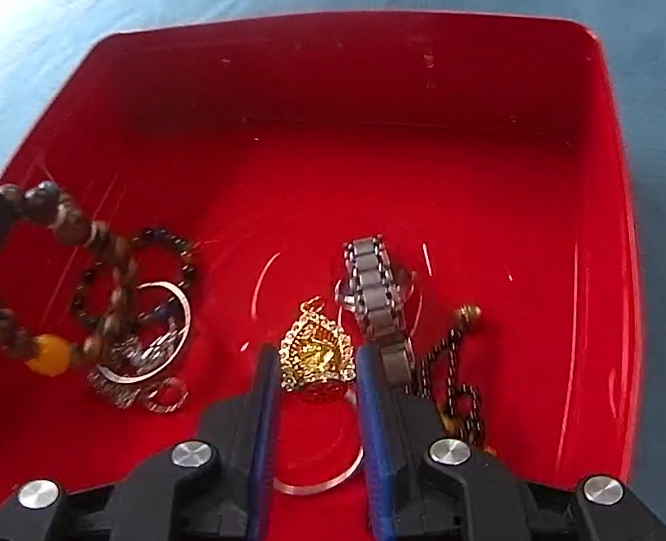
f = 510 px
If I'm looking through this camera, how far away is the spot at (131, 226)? 25.0 centimeters
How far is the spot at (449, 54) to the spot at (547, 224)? 8.4 centimeters
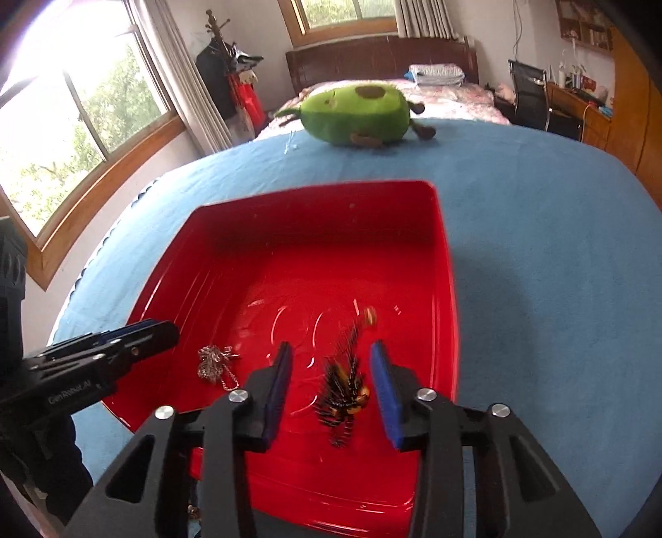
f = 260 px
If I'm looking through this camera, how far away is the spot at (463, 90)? 135.3 centimeters
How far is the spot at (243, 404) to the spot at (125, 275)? 43.7 centimeters
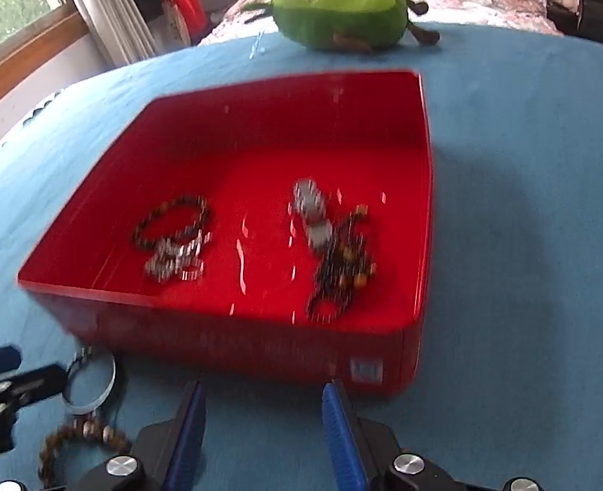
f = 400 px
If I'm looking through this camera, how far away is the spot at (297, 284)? 25.1 centimeters
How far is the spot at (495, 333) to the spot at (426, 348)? 4.2 centimeters
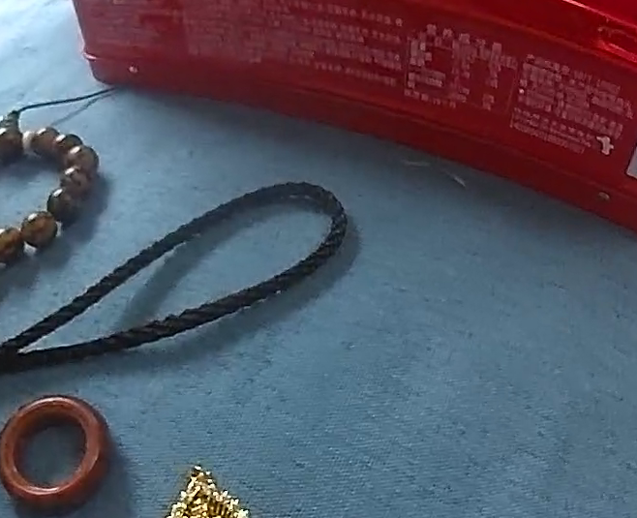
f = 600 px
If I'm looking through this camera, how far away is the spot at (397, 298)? 16.1 centimeters
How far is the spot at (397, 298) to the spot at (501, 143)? 6.9 centimeters
